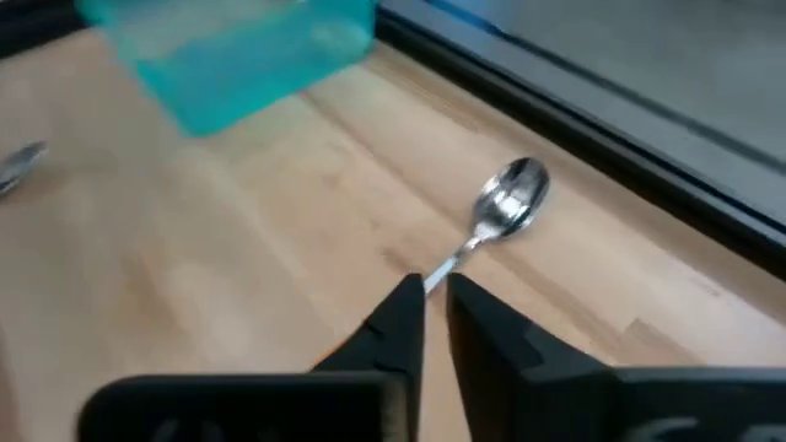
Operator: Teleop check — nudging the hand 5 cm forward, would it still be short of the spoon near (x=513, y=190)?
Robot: Yes
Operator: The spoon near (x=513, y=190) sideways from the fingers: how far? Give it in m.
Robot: 0.054 m to the right
